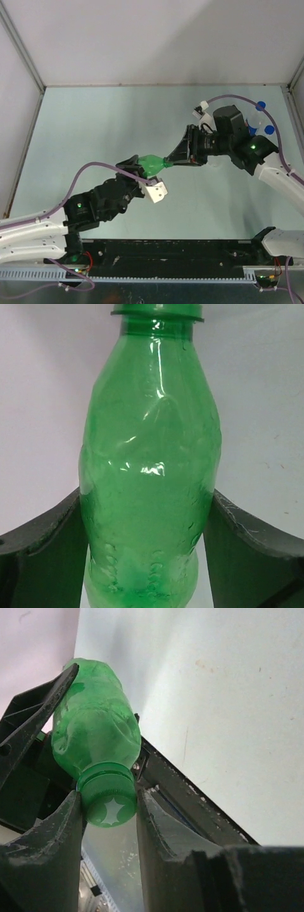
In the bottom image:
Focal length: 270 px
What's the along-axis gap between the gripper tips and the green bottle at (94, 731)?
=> 4.0 cm
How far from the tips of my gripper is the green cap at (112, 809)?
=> 1.3 cm
